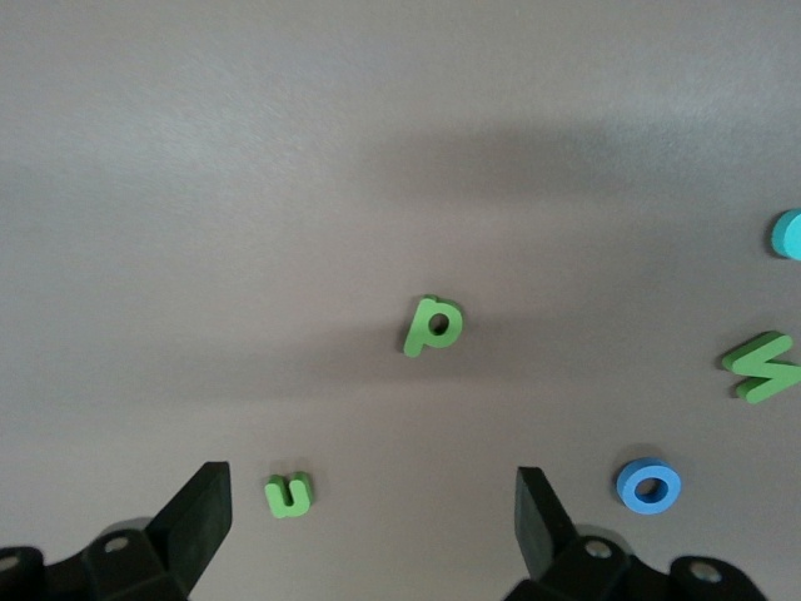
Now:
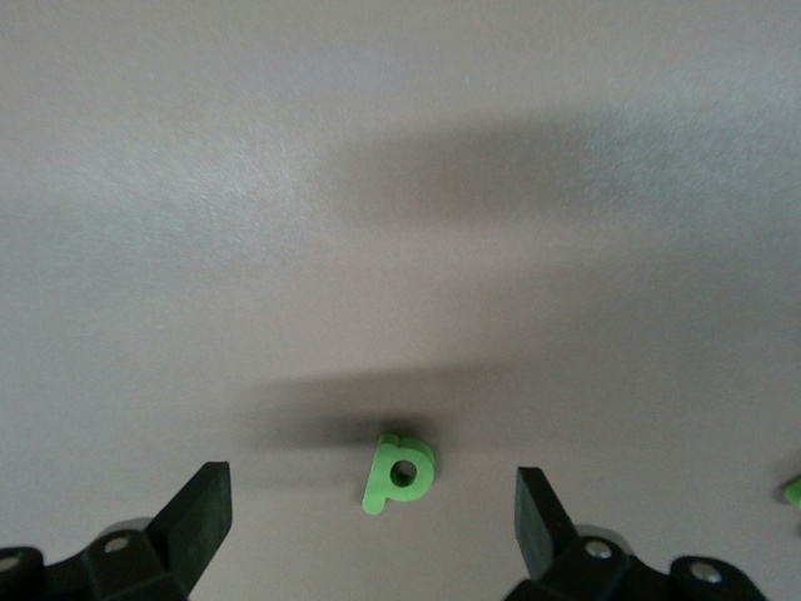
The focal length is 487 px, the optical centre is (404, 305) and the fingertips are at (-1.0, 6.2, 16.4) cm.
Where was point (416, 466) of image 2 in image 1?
[448, 318]
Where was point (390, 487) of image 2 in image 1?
[426, 334]
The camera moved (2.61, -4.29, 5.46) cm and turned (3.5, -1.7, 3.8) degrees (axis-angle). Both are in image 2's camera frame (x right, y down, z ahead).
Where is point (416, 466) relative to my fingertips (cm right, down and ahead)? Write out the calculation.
Match in image 1: (448, 318)
Lens distortion: small
With the camera's turn undone = (448, 318) rotated by (-3.5, 1.7, -3.8) degrees = (465, 344)
Shift in y = 344 - 466 = -122 px
Pixels from centre = 344 - 305 = 39 px
Depth = (focal length * move down - pixels from centre * move ahead) / shift = (487 * (-4.29) - 39 * 5.46) / (-122) = (-2089.23 - 212.94) / (-122) = -2302.17 / (-122) = 18.9 cm
Right of the camera = (x - centre x) * depth / focal length = (416 - 404) * 18.9 / 487 = 0.5 cm
Down from the camera = (y - centre y) * depth / focal length = (466 - 305) * 18.9 / 487 = 6.2 cm
From the fingertips = (right, down, depth) - fingertips = (0.5, 6.2, 18.9) - (-1.0, 6.2, 16.4) = (1.5, 0.0, 2.5) cm
Between the fingers? no
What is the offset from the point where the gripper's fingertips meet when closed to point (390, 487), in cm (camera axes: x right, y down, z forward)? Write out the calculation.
Match in image 1: (426, 334)
Lens distortion: small
With the camera's turn undone = (426, 334) rotated by (-3.5, 1.7, -3.8) degrees = (444, 362)
Shift in y = 362 - 487 = -125 px
Pixels from centre = 362 - 305 = 57 px
Depth = (focal length * move down - pixels from centre * move ahead) / shift = (487 * (-4.29) - 57 * 5.46) / (-125) = (-2089.23 - 311.22) / (-125) = -2400.45 / (-125) = 19.2 cm
Right of the camera = (x - centre x) * depth / focal length = (390 - 404) * 19.2 / 487 = -0.6 cm
Down from the camera = (y - centre y) * depth / focal length = (487 - 305) * 19.2 / 487 = 7.2 cm
From the fingertips = (right, down, depth) - fingertips = (-0.6, 7.2, 19.2) - (-1.0, 6.2, 16.4) = (0.4, 1.0, 2.8) cm
Between the fingers? no
